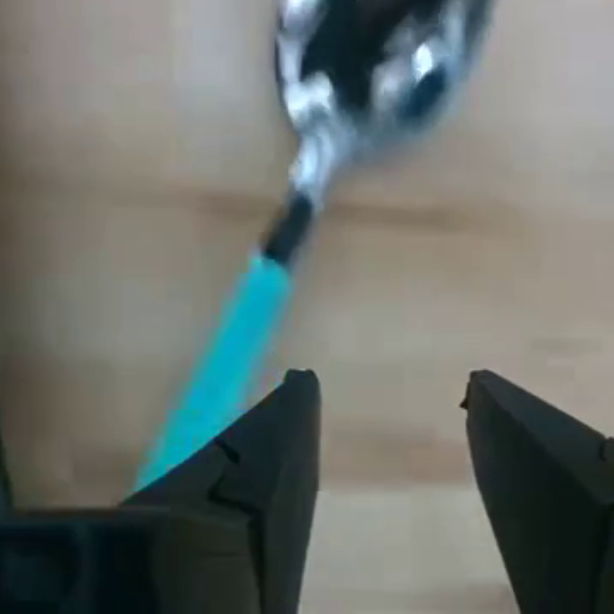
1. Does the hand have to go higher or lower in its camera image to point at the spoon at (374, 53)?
up
